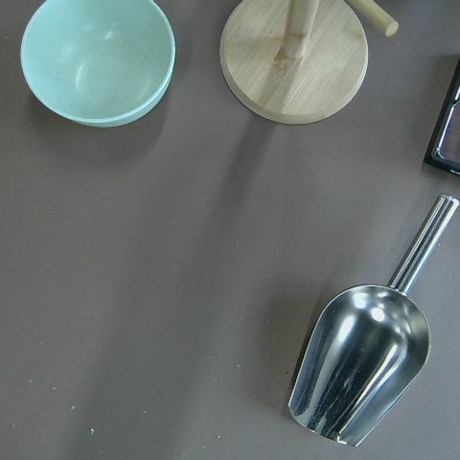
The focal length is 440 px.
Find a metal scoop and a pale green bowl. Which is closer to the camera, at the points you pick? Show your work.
Metal scoop: at (369, 344), depth ~ 38.8 cm
Pale green bowl: at (99, 57), depth ~ 43.2 cm
Depths: 38.8 < 43.2
Answer: metal scoop
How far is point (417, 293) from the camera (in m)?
0.42
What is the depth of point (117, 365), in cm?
40.4
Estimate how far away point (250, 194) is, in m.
0.43
